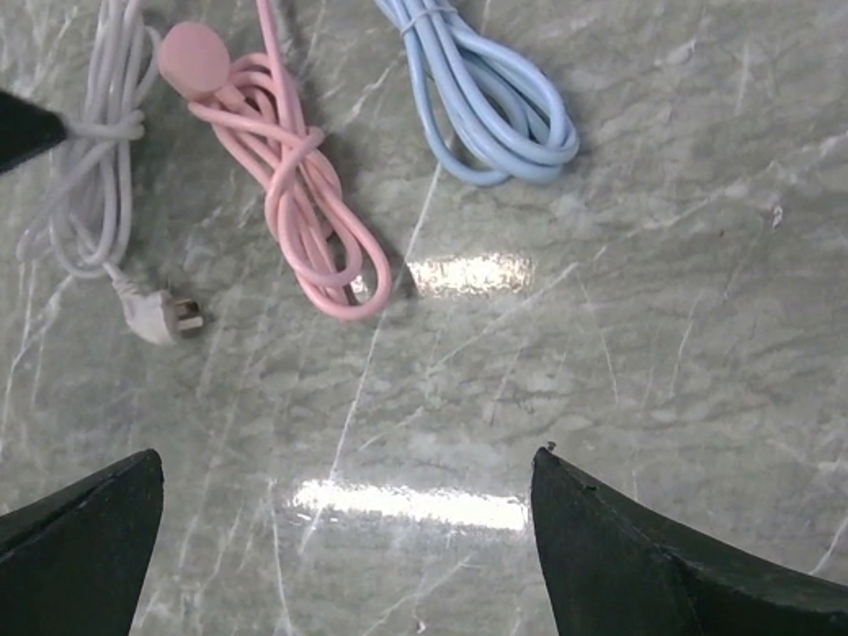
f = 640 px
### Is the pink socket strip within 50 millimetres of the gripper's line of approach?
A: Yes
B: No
B: No

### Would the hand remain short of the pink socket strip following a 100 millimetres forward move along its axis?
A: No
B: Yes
B: Yes

